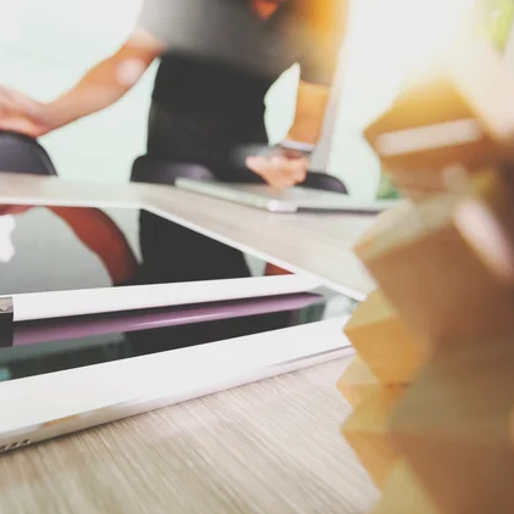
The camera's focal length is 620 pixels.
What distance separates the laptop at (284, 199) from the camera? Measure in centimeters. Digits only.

78.2

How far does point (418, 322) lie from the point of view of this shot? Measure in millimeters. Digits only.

286

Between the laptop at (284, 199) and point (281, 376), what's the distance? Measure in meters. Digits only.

0.424

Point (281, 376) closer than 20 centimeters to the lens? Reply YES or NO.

NO

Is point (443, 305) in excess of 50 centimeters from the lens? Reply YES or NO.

NO

